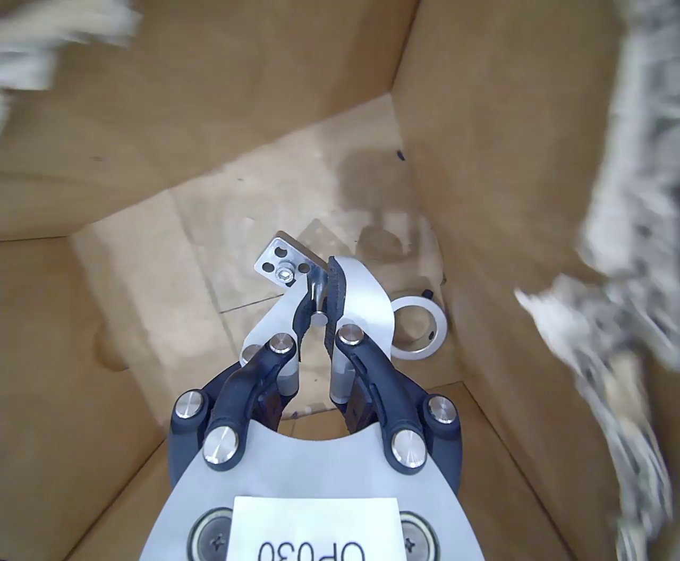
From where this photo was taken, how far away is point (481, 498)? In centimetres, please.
Looking through the camera, point (481, 498) is about 12.4 centimetres away.

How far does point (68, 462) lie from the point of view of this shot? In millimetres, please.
Point (68, 462) has a depth from the camera of 173 millimetres.

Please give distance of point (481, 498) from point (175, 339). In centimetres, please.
Point (481, 498) and point (175, 339) are 24.7 centimetres apart.

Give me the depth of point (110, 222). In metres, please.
Point (110, 222) appears at a camera distance of 0.212 metres.

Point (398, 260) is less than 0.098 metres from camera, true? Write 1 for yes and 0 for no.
0

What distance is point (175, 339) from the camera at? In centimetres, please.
Point (175, 339) is at a depth of 22.8 centimetres.

